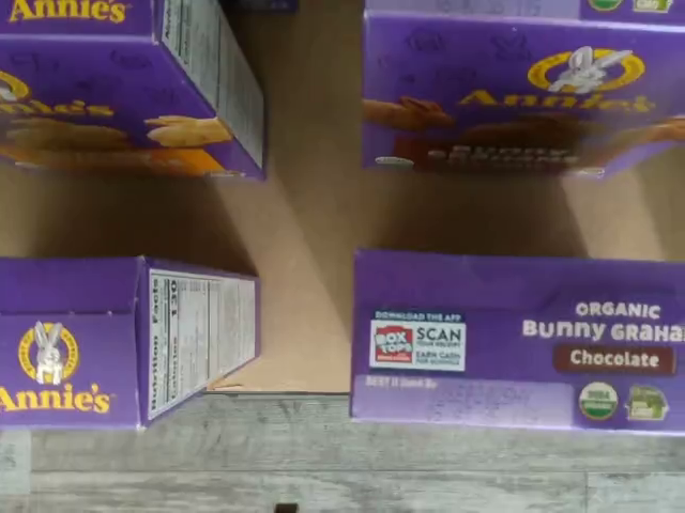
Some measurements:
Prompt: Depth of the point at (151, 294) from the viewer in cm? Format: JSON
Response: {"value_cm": 17.7}

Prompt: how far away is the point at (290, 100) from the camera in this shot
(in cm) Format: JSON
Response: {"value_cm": 37.1}

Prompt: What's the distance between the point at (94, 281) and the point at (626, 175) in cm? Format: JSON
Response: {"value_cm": 30.0}

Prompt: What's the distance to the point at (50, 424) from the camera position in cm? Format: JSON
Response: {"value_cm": 17.1}

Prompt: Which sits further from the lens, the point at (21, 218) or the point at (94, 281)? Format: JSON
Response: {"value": "point at (21, 218)"}

